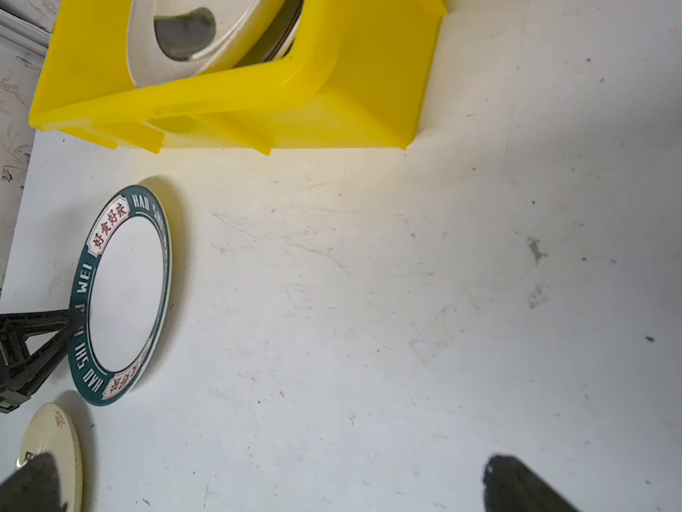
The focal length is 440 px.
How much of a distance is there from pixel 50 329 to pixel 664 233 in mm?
448

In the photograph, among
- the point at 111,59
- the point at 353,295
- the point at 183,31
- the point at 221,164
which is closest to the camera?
the point at 353,295

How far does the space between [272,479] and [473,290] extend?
147mm

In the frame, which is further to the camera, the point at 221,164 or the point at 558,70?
the point at 221,164

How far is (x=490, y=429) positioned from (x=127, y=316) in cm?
30.7

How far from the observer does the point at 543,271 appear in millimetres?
191

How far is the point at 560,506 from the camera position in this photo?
8.7cm

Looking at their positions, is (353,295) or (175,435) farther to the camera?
(175,435)

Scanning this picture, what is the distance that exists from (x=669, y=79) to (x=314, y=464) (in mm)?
217

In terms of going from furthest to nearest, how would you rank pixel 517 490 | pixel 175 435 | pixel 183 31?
1. pixel 175 435
2. pixel 183 31
3. pixel 517 490

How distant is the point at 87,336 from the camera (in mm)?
399

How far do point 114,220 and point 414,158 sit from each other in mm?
313

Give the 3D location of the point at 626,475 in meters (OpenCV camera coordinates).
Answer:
(0.091, 0.067, 0.167)

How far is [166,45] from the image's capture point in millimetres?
279

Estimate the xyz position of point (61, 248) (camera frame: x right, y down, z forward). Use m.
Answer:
(-0.351, -0.008, 0.501)

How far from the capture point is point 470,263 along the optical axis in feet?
0.682

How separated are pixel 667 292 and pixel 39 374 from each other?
450mm

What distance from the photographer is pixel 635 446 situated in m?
0.167

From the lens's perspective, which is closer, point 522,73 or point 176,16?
point 522,73

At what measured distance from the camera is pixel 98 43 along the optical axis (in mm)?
402

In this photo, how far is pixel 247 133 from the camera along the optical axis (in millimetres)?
254

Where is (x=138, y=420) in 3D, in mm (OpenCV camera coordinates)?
(-162, 122, 335)

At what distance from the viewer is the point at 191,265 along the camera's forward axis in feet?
1.079
